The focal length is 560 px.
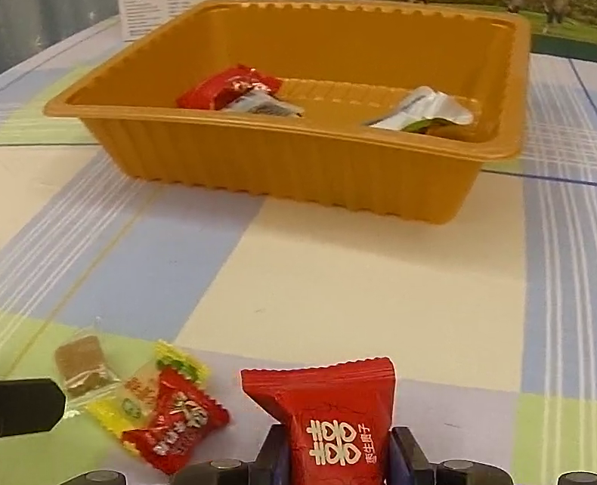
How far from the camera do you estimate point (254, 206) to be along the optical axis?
0.32 m

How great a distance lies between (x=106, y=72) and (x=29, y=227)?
0.11m

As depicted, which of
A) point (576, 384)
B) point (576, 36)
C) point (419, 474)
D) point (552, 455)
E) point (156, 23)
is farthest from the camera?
point (156, 23)

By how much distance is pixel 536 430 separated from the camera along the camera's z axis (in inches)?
7.44

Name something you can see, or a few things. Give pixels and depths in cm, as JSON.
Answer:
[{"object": "big red packet", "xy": [338, 463], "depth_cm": 12.6}]

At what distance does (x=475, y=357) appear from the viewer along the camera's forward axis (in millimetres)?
222

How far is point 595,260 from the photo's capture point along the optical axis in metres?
0.27

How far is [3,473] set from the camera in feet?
0.62

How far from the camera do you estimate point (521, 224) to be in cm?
29.2

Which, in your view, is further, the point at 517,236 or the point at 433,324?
the point at 517,236

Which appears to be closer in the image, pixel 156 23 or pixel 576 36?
pixel 576 36

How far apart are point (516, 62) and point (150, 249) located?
0.777 feet

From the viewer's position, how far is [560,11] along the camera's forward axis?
0.49 m

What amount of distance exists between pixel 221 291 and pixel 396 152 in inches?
4.13

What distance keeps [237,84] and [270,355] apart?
22.9 centimetres

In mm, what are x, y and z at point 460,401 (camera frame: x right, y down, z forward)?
(62, 61, 204)

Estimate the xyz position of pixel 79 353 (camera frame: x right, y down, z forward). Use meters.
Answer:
(-0.094, 0.045, 0.224)

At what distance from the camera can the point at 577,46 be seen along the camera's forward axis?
51.0 cm
